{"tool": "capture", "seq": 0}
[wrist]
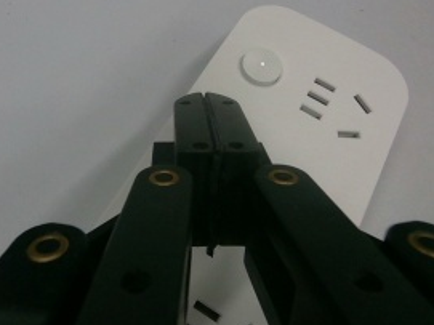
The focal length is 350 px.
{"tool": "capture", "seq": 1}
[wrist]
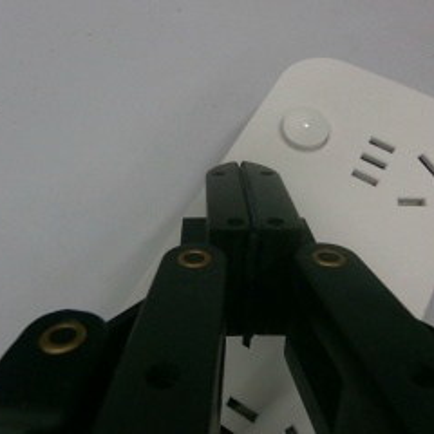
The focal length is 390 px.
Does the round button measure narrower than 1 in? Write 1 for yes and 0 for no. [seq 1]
1

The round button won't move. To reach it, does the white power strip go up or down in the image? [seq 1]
up

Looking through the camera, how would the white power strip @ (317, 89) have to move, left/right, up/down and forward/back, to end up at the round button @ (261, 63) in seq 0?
left: 0.8 in / up: 0.4 in / forward: 0.0 in

